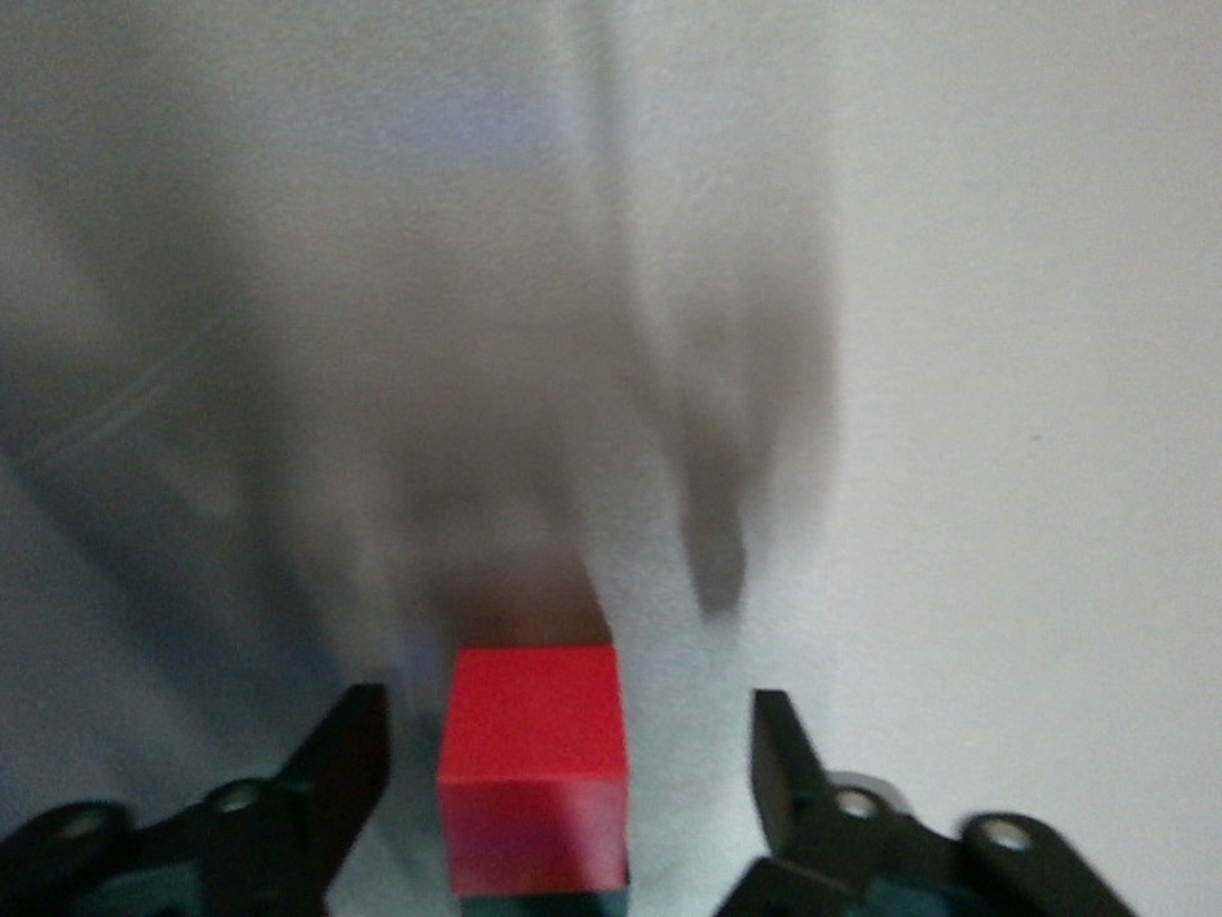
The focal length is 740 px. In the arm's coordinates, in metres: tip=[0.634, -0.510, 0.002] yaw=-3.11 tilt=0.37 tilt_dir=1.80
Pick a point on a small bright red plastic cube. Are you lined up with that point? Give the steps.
Small bright red plastic cube: pixel (531, 782)
Going straight down, the gripper lands at: (570, 746)
Offset right in the picture ≈ -0.006 m
Offset up in the picture ≈ 0.023 m, after correcting for the viewing angle (in raw pixels, the point is below the landing spot)
Picture right, in the arm's axes = (cos(yaw), sin(yaw)) = (cos(-3.11), sin(-3.11)) = (-1.000, -0.032)
Picture up, in the arm's axes = (-sin(yaw), cos(yaw)) = (0.032, -1.000)
Move = offset right * picture right + offset up * picture up = -0.006 * (-1.000, -0.032) + 0.023 * (0.032, -1.000) = (0.007, -0.023) m
New position = tip + move = (0.634, -0.510) + (0.007, -0.023) = (0.641, -0.533) m
Length of the move = sqrt(0.007^2 + (-0.023)^2) = 0.024 m
Lined up (within 0.02 m)? 0.024 >= 0.02, so no
